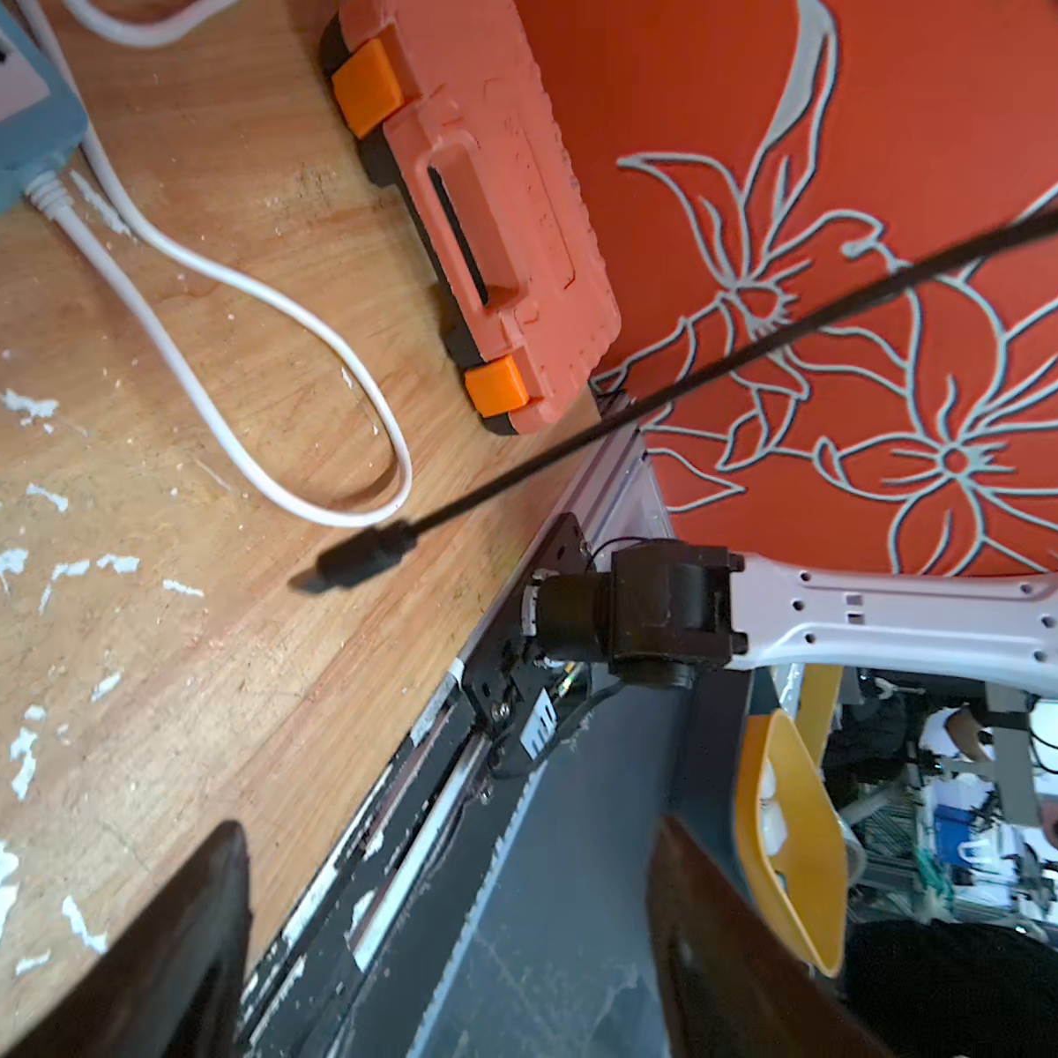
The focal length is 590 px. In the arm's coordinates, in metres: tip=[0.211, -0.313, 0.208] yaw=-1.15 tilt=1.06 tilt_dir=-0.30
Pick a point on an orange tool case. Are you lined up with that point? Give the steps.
Orange tool case: at (431, 71)
Where the gripper would land if it went straight down: (45, 752)
Gap right in the picture ~ 0.134 m
Gap up in the picture ~ 0.354 m
Picture right, in the arm's axes = (cos(yaw), sin(yaw)) = (cos(-1.15), sin(-1.15)) = (0.408, -0.913)
Picture up, in the arm's axes = (-sin(yaw), cos(yaw)) = (0.913, 0.408)
Move = gap right * picture right + gap up * picture up = 0.134 * (0.408, -0.913) + 0.354 * (0.913, 0.408) = (0.378, 0.022) m
Goal = tip + move = (0.211, -0.313) + (0.378, 0.022) = (0.589, -0.291) m
Distance to move = sqrt(0.378**2 + 0.022**2) = 0.379 m
Lined up (within 0.02 m)? 0.379 >= 0.02, so no
